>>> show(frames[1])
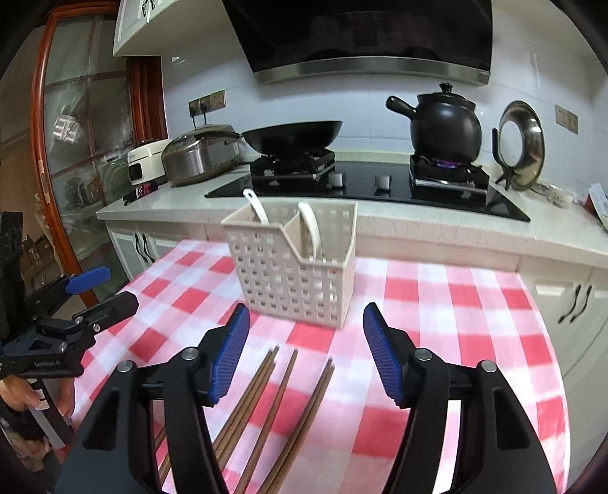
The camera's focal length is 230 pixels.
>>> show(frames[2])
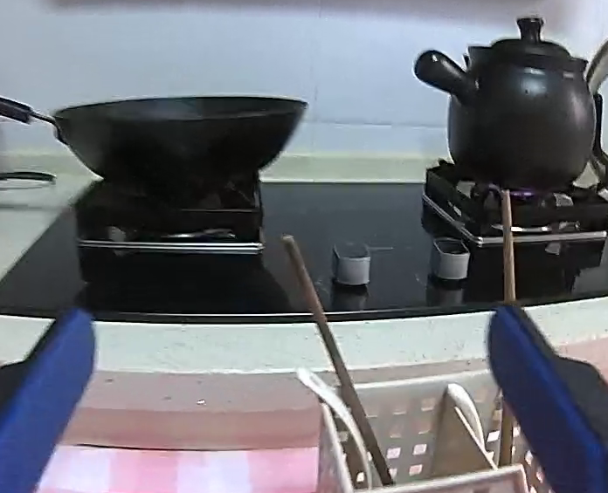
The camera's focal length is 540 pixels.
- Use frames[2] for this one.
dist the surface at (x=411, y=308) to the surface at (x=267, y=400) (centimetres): 15.9
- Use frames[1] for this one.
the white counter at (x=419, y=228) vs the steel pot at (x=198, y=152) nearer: white counter
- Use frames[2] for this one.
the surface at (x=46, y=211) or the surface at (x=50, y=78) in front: surface at (x=46, y=211)
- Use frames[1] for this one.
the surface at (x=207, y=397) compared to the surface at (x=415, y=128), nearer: surface at (x=207, y=397)
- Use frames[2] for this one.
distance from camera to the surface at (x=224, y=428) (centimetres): 42.1
